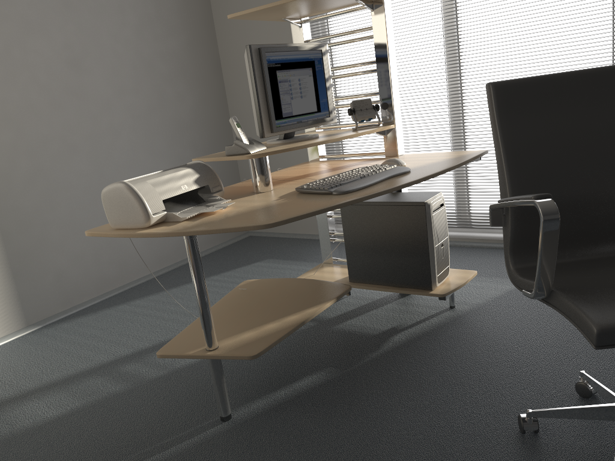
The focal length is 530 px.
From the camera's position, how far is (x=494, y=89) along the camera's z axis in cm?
157

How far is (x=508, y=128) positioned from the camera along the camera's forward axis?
1.56 m

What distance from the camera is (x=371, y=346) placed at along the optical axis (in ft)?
7.57

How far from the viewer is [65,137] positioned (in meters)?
3.18

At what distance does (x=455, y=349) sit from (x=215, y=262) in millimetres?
2146

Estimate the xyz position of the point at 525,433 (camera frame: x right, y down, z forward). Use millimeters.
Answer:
(666, 620, 1625)

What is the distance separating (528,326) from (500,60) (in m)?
1.63

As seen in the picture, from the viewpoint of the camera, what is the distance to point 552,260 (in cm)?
126

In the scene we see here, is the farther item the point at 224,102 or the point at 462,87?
the point at 224,102

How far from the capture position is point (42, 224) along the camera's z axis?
309 centimetres

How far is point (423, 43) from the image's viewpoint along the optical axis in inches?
136

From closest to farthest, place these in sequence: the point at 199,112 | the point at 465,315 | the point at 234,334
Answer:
the point at 234,334 < the point at 465,315 < the point at 199,112

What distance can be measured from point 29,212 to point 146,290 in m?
0.85

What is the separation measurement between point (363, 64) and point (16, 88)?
6.26 ft

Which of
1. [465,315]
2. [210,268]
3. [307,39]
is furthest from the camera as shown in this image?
[210,268]

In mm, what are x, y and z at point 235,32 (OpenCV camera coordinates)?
(-544, -1501, 4040)

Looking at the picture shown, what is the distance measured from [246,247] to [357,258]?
1697 millimetres

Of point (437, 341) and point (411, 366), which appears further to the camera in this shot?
point (437, 341)

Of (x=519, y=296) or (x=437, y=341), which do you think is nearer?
(x=437, y=341)

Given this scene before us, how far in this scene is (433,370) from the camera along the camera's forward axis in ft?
6.72

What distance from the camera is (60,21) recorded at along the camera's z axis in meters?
3.13

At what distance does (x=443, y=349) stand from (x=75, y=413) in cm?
149

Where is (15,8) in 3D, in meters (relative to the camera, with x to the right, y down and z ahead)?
(-1.60, -1.22, 2.92)
